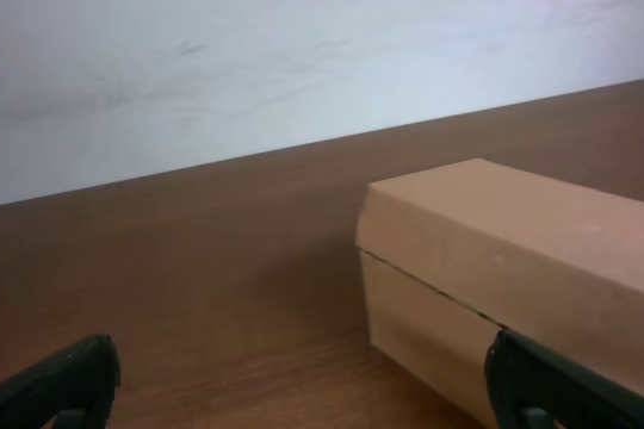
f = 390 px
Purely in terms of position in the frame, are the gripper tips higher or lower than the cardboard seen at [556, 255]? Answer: lower
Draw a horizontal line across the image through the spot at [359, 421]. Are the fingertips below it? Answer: no
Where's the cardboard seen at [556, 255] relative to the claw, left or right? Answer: right
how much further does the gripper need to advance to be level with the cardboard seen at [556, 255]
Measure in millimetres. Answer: 64 mm
